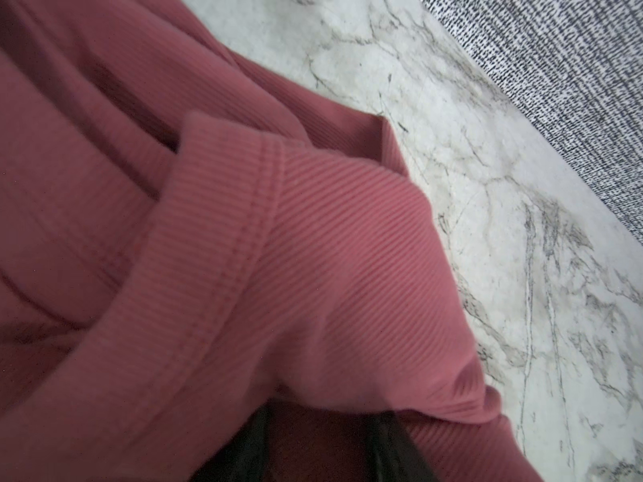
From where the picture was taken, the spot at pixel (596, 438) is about 8.2 inches away.
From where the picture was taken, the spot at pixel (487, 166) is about 8.2 inches away.
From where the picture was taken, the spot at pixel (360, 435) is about 3.0 inches away.
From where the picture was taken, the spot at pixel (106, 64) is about 2.8 inches away.
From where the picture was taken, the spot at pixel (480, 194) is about 7.8 inches away.
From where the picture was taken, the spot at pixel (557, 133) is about 11.5 inches away.
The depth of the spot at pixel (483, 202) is 7.8 inches.
